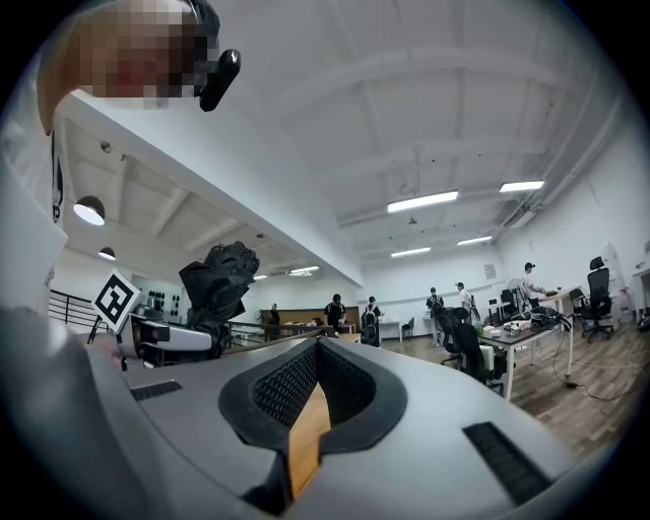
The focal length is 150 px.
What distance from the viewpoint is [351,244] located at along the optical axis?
4.97 metres

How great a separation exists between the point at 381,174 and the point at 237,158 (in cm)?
250.9

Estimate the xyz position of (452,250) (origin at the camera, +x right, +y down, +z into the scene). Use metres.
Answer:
(4.886, -0.347, 4.858)

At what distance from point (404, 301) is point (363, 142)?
17.139 feet

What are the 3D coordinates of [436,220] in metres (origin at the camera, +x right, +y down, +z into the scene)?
(3.286, -1.133, 3.860)

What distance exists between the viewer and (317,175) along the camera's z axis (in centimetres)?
267.8

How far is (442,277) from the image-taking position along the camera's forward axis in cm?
484.1

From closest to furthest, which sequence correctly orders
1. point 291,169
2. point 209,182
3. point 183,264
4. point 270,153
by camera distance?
point 209,182, point 270,153, point 291,169, point 183,264

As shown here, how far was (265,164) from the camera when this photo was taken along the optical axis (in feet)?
5.14

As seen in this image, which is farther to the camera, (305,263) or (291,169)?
(305,263)

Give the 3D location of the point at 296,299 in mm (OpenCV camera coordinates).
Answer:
(-1259, 1777, 6693)

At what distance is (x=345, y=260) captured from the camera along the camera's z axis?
3.98 meters

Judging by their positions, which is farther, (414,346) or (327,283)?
(327,283)

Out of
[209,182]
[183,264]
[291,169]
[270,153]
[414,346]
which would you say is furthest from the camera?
[183,264]

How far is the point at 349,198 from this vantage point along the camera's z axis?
3.26 m

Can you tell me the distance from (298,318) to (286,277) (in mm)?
1996

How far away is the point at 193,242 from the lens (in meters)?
4.59

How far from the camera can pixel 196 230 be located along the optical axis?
398.9 cm

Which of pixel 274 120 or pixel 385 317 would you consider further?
pixel 385 317

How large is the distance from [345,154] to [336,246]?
1.89 m

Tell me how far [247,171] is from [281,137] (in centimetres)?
116.7

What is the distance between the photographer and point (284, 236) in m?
1.80

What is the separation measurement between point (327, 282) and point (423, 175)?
4.99 metres
